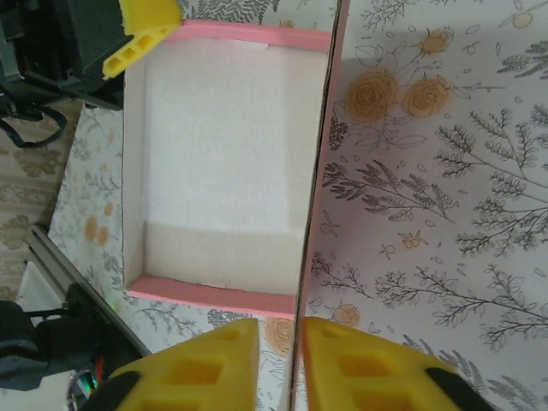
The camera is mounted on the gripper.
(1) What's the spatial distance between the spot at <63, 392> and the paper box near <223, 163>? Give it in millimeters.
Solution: 478
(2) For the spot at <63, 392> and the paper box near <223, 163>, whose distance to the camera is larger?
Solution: spot at <63, 392>
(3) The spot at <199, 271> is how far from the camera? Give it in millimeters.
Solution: 245
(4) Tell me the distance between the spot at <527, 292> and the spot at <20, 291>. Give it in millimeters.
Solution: 775
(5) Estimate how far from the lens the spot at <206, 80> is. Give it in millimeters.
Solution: 219
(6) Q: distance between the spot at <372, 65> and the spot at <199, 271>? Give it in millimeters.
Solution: 200
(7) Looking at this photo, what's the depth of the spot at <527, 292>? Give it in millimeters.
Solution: 180
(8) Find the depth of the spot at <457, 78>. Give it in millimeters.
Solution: 214
